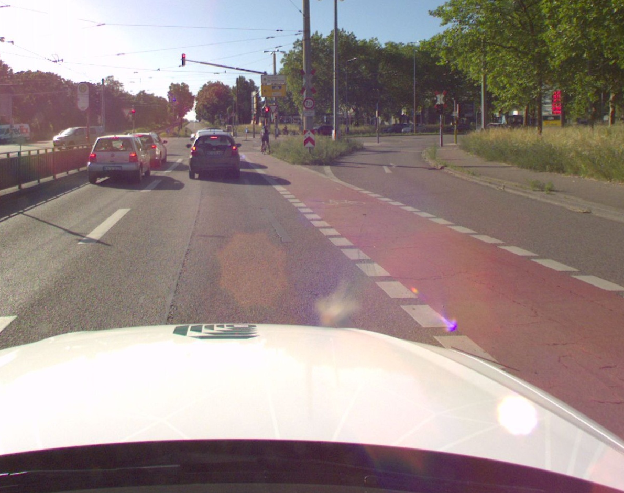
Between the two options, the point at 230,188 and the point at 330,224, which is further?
the point at 230,188

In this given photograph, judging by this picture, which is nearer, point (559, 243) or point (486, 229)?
point (559, 243)

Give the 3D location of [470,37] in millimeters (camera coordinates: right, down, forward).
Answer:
(8975, -11807, 29764)

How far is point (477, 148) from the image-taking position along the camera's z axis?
79.2ft

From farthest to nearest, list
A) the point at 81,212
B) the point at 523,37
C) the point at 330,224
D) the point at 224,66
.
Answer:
the point at 224,66 > the point at 523,37 > the point at 81,212 > the point at 330,224

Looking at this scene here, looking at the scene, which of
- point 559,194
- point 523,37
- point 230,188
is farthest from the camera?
point 523,37

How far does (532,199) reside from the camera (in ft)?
40.5

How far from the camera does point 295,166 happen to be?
21625 mm

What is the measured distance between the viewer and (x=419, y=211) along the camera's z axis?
10.1 meters

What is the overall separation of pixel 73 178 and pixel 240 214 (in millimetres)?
8825

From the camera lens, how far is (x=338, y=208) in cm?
1035

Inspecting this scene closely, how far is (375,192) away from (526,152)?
28.3 ft

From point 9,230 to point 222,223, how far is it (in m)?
3.41

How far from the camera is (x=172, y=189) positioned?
12.9 m

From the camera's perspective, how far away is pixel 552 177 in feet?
51.7

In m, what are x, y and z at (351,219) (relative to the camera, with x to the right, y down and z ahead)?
(0.60, -0.47, 9.06)

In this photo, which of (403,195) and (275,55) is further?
(275,55)

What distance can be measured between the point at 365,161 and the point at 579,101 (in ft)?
56.9

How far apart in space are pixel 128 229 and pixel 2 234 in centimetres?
190

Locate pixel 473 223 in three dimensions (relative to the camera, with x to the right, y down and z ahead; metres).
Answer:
(2.56, -0.45, 9.18)

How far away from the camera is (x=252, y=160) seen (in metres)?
24.8

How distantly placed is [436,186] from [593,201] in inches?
163

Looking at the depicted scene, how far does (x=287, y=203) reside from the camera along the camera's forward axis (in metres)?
10.7
